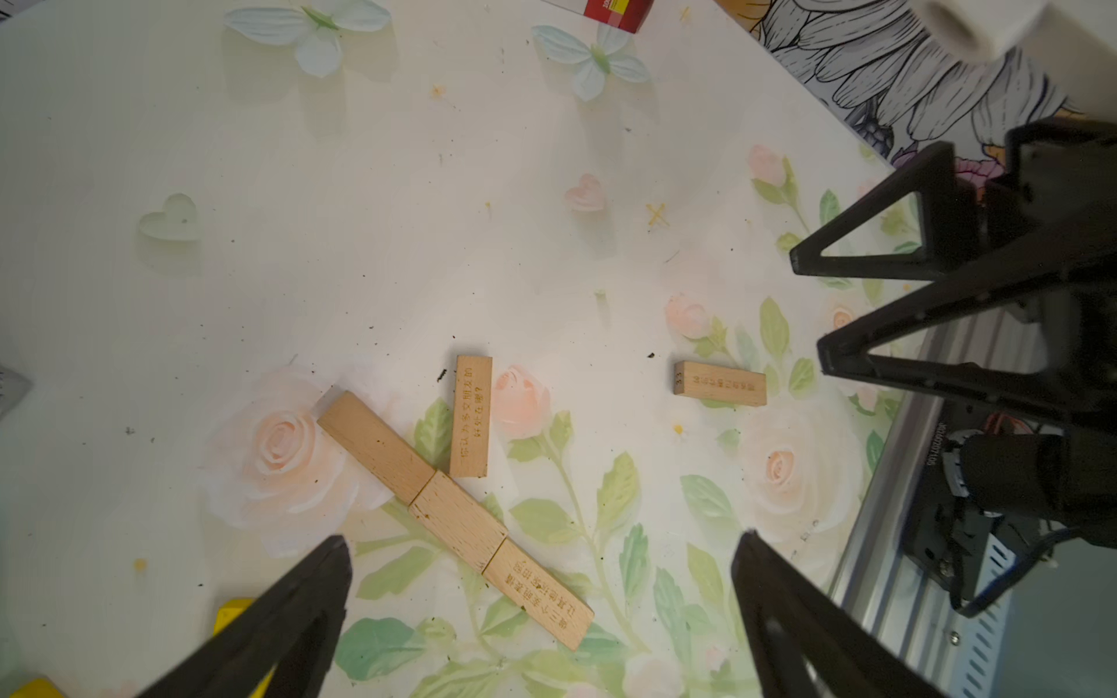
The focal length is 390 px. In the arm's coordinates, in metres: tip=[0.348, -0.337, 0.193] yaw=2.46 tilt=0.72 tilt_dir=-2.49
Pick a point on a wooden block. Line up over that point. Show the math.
Wooden block: at (475, 367)
Spot straight below the gripper: (492, 477)
Error right in the picture ≈ -0.015 m
Error up in the picture ≈ 0.070 m
Picture right, in the arm's axes = (cos(yaw), sin(yaw)) = (cos(2.46), sin(2.46)) = (-0.777, 0.630)
Picture up, in the arm's axes = (-sin(yaw), cos(yaw)) = (-0.630, -0.777)
Move = error right × picture right + error up × picture up = -0.015 × (-0.777, 0.630) + 0.070 × (-0.630, -0.777) = (-0.032, -0.064) m
New position = tip + move = (0.348, -0.337) + (-0.032, -0.064) = (0.316, -0.401) m
Distance to move = √((-0.032)² + (-0.064)²) = 0.072 m
Lined up before the move (within 0.02 m)? 0.072 ≥ 0.02, so no
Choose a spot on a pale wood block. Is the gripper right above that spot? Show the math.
Pale wood block: at (351, 423)
Spot straight below the gripper: (492, 477)
Error right in the picture ≈ -0.090 m
Error up in the picture ≈ 0.034 m
Picture right, in the arm's axes = (cos(yaw), sin(yaw)) = (cos(2.46), sin(2.46)) = (-0.777, 0.630)
Picture up, in the arm's axes = (-sin(yaw), cos(yaw)) = (-0.630, -0.777)
Move = error right × picture right + error up × picture up = -0.090 × (-0.777, 0.630) + 0.034 × (-0.630, -0.777) = (0.049, -0.083) m
New position = tip + move = (0.348, -0.337) + (0.049, -0.083) = (0.397, -0.420) m
Distance to move = √(0.049² + (-0.083)²) = 0.096 m
Lined up (within 0.02 m)? 0.096 ≥ 0.02, so no
